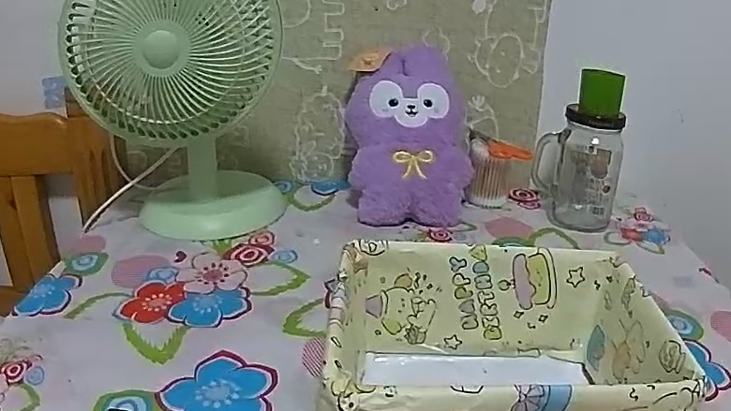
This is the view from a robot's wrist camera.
If tape were laid horizontally from the left edge of the picture, which would it reach using less tape, the purple plush or the green fan?
the green fan

If the purple plush were moved halfway toward the green fan, would it then be right of the green fan in the camera's view?
yes

